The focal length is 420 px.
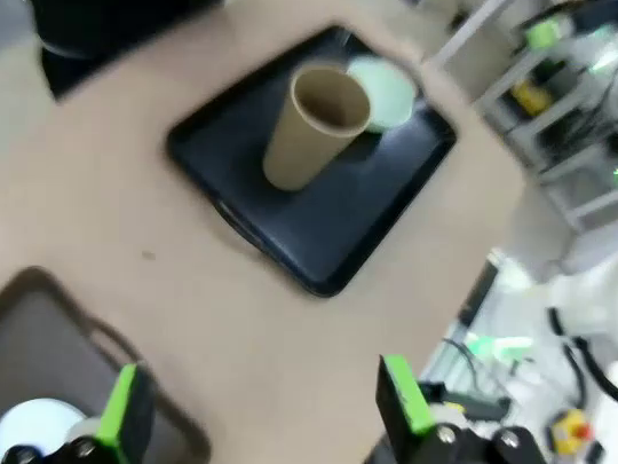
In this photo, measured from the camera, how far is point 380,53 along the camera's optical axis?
2.335ft

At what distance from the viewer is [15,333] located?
14.61 inches

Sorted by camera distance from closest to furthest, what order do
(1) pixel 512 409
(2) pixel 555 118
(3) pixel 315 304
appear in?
(3) pixel 315 304 → (1) pixel 512 409 → (2) pixel 555 118

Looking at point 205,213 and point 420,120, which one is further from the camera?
point 420,120

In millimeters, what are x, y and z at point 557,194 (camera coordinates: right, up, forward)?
(1504, 243, 2199)

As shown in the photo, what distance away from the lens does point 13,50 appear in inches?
51.97

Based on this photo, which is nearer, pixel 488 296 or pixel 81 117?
pixel 81 117

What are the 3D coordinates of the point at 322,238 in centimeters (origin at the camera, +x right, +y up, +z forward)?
(1.7, -0.9, 54.2)

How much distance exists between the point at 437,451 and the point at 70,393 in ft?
1.393

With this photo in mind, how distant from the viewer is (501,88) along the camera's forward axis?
1915 mm

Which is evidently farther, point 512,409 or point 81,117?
point 512,409

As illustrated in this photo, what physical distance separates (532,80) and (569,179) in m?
0.685

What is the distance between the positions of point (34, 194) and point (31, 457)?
45.7cm

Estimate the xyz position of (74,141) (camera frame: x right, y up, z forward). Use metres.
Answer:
(-0.301, 0.121, 0.471)

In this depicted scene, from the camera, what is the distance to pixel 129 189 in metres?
0.478

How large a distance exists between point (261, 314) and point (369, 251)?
0.531 ft

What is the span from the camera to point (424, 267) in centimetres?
58.9

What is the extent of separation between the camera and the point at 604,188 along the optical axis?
2.505 metres

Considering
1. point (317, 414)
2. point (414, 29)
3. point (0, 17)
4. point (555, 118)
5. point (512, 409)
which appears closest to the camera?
point (317, 414)

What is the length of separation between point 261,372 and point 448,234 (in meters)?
0.356

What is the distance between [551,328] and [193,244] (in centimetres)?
60.8

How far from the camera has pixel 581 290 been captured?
22.93 inches

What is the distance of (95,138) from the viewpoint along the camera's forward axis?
1.583 ft
